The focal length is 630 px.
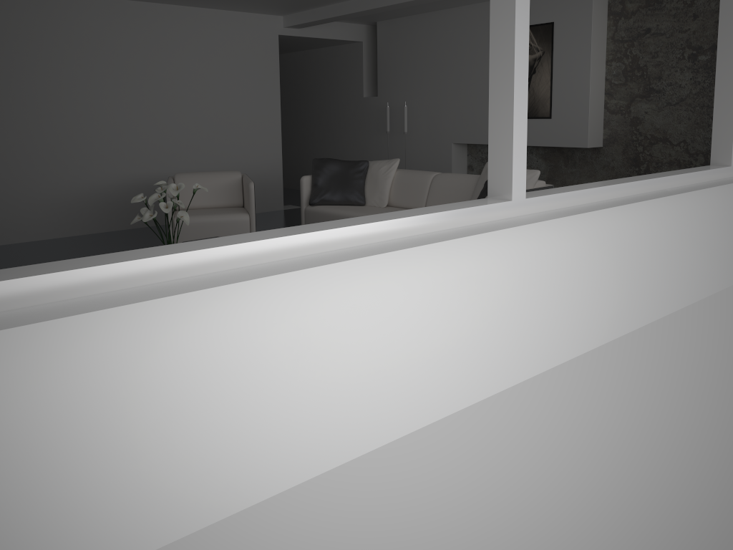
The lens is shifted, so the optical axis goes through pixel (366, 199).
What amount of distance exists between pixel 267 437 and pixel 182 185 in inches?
101

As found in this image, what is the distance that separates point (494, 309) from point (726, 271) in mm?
2568

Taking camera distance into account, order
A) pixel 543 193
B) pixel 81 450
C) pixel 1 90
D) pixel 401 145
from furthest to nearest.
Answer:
pixel 401 145, pixel 1 90, pixel 543 193, pixel 81 450

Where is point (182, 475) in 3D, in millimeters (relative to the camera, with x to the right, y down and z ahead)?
(-541, 815, 1858)

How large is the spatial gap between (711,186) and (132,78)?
19.3 feet

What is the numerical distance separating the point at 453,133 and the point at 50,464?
21.8 feet

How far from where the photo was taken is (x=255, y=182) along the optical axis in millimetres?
8045

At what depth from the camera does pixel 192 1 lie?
698 centimetres

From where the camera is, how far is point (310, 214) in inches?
236

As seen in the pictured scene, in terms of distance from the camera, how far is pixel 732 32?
3401 millimetres

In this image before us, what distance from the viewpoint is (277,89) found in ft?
26.7

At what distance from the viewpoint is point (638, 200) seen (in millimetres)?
2612

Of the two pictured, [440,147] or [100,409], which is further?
[440,147]

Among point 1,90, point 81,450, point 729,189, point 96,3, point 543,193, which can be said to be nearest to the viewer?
point 81,450

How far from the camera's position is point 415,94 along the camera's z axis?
325 inches

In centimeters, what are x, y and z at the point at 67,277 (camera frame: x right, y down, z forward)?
(-62, 16, 130)

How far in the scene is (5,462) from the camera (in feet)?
5.07

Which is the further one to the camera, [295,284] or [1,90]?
[1,90]

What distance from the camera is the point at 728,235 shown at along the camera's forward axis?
4354mm

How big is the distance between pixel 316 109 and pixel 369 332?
26.1 feet

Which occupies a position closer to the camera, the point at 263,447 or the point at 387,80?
the point at 263,447

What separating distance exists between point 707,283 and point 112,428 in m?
3.87

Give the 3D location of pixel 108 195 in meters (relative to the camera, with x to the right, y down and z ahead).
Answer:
(-2.82, -0.05, 6.88)
